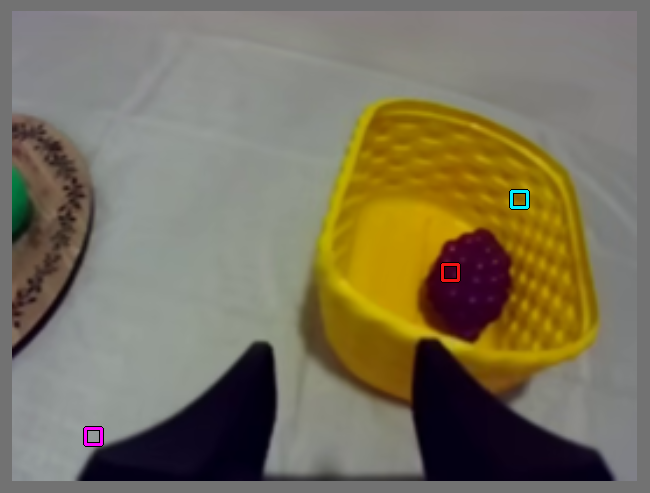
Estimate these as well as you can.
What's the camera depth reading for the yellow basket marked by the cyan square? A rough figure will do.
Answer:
15 inches
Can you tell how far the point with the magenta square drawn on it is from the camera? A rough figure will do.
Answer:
11 inches
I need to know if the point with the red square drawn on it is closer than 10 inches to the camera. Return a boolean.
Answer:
False
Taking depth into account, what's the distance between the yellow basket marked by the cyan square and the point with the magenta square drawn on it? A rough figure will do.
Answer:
15 inches
